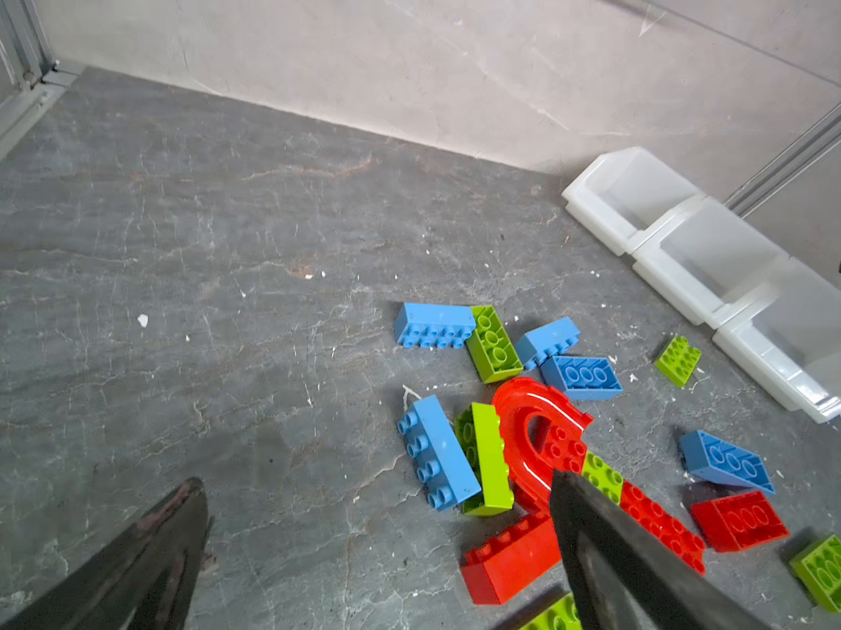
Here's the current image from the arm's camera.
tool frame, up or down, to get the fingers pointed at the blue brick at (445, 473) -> down
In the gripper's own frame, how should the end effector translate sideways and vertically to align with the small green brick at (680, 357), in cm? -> 33.5 right, 14.5 down
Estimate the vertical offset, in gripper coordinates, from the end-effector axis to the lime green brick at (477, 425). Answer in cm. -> 10.0 down
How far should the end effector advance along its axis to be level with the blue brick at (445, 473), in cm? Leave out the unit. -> 9.1
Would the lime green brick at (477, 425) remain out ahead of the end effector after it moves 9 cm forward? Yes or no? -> yes
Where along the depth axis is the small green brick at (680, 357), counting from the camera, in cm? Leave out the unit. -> 39.5
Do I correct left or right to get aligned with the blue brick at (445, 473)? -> right
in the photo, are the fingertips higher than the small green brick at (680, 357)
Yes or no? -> no
